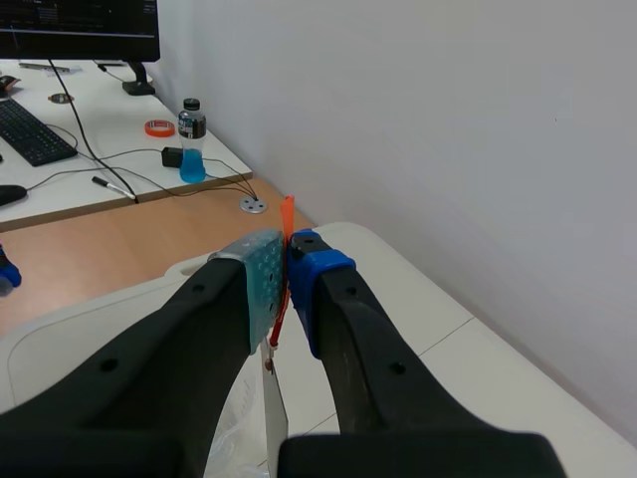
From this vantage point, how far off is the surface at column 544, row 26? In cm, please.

approximately 51.9 centimeters

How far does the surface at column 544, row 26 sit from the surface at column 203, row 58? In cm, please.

approximately 102.4 centimeters

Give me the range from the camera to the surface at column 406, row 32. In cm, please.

approximately 67.3 centimeters

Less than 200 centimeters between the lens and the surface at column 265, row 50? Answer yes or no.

yes

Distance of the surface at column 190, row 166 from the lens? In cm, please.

approximately 105.9 centimeters

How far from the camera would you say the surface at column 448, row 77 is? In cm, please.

approximately 64.2 centimeters

